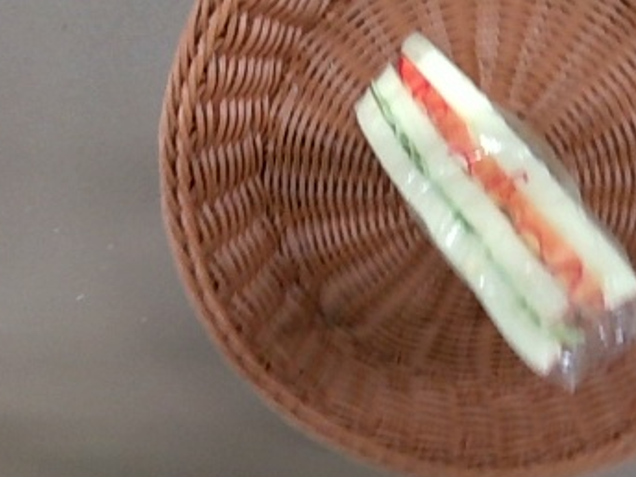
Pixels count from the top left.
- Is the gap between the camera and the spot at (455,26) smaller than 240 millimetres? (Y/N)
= N
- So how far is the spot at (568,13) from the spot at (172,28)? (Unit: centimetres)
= 18
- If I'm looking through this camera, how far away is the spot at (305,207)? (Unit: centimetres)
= 36
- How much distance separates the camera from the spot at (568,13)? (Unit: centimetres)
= 32
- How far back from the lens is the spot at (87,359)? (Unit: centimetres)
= 43
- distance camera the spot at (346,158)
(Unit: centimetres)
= 35
